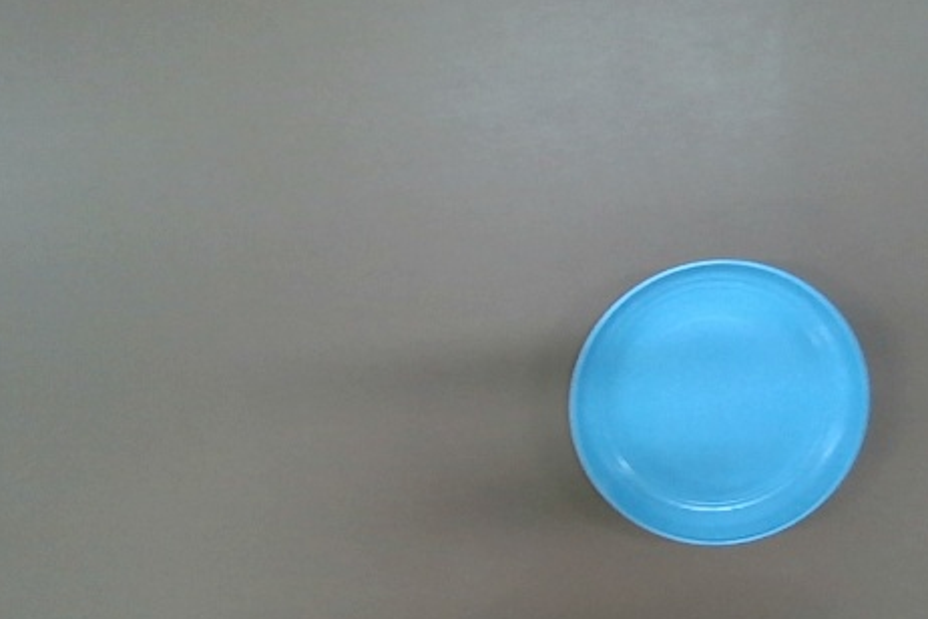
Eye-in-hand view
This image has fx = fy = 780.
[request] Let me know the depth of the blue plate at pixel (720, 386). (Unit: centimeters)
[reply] 53.6
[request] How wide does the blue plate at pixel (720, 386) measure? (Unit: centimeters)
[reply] 19.7
